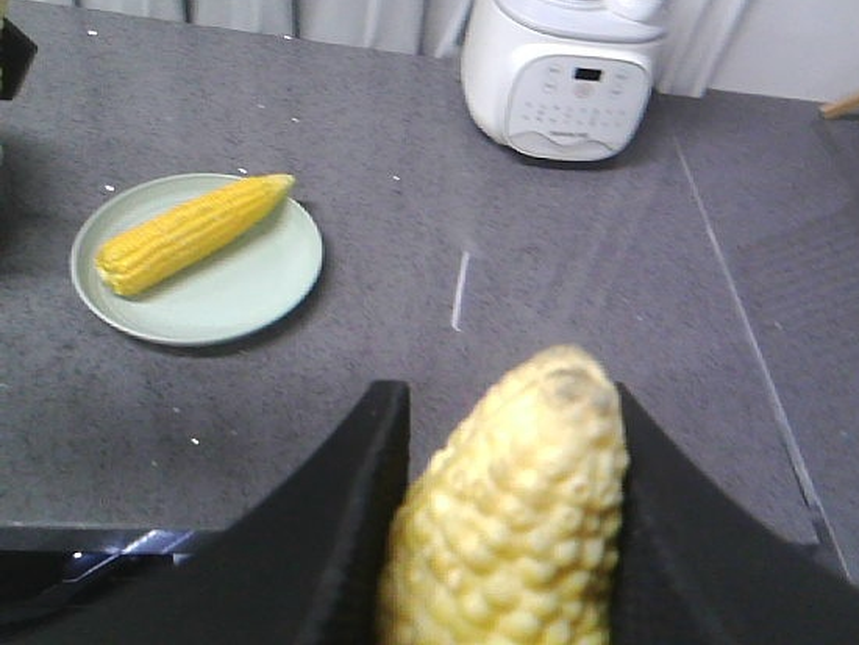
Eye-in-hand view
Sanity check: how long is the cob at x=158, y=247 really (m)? It's about 0.176 m long.
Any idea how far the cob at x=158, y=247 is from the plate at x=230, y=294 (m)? Somewhere around 0.068 m.
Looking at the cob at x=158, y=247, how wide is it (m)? Roughly 0.046 m.
